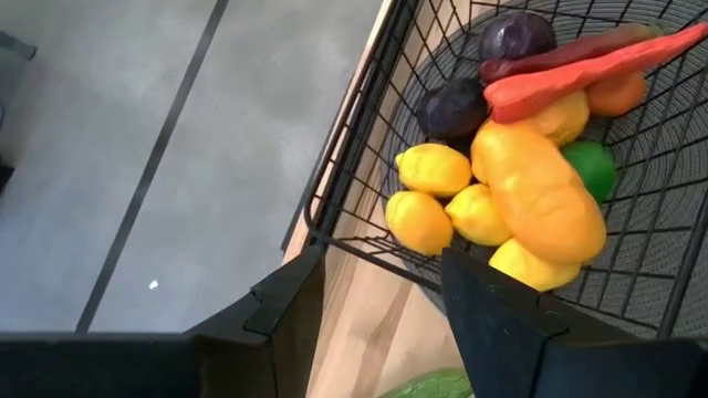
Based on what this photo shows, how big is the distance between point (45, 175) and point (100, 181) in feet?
1.341

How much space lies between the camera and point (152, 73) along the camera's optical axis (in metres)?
1.768

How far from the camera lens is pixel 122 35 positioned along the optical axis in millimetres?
1899

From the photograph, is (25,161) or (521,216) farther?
(25,161)

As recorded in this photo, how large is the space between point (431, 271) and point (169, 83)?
1.805 meters

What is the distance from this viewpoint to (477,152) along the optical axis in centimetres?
29.1

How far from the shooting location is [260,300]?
0.070 metres

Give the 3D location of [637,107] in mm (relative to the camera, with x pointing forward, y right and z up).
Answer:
(293, 233, 78)

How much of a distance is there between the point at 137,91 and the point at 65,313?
1102 millimetres

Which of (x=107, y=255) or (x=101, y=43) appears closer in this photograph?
(x=107, y=255)

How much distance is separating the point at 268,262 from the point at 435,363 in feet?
3.665

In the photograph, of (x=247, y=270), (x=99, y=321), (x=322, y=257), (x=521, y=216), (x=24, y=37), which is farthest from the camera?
(x=24, y=37)

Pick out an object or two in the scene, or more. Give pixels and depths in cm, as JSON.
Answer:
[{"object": "orange mango", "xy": [541, 195], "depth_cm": 24.4}, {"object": "red chili", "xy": [581, 71], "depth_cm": 26.4}]

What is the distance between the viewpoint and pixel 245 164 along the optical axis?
1.480 meters

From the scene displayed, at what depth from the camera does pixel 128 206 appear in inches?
64.44

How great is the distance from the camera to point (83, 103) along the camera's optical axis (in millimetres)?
1881

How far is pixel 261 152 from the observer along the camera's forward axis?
4.811 feet

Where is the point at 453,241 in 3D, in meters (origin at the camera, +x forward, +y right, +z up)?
(0.335, 0.090, -0.036)
